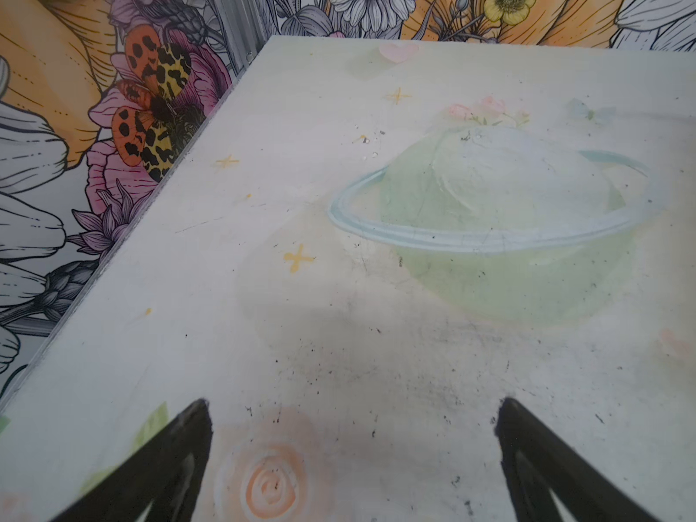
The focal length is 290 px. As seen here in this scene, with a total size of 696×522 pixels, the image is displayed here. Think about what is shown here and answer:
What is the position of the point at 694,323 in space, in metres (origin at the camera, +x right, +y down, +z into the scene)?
(0.219, 0.037, 0.179)

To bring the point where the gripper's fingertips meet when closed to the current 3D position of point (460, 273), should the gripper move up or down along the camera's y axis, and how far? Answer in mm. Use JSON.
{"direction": "up", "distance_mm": 40}

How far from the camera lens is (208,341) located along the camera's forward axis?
205 millimetres

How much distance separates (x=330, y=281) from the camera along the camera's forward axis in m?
0.219

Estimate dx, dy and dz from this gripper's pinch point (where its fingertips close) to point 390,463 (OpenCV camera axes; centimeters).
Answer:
(2.1, 5.3, 6.4)

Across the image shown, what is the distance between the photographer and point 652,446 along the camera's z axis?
0.496 feet

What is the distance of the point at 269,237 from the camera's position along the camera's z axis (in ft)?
0.806

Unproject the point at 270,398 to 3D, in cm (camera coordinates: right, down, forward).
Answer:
(-4.7, 7.8, 18.2)

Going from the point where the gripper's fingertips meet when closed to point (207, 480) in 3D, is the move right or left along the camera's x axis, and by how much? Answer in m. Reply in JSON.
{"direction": "left", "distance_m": 0.078}

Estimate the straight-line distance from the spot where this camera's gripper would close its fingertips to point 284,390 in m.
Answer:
0.101

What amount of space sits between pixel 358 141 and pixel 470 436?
0.253 metres

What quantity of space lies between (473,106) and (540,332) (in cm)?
23.5

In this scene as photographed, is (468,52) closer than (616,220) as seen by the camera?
No

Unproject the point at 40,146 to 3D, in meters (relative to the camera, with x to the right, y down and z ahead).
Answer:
(-0.246, -0.086, 0.240)

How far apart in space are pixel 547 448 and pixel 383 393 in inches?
4.42

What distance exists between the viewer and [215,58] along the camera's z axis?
1.338 feet

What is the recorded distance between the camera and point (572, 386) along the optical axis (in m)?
0.168

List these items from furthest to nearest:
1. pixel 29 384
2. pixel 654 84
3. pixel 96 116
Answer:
1. pixel 654 84
2. pixel 96 116
3. pixel 29 384

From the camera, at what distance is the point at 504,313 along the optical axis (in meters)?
0.194

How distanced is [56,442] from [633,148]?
48.4 cm

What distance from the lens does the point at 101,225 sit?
0.975 feet

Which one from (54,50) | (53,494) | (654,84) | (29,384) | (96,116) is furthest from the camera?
(654,84)

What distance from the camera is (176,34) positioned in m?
0.342

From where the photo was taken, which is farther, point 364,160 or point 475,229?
point 364,160

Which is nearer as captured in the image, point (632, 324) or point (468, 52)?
point (632, 324)

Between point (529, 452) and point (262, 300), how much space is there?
0.584 feet

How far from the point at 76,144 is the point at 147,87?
10.0cm
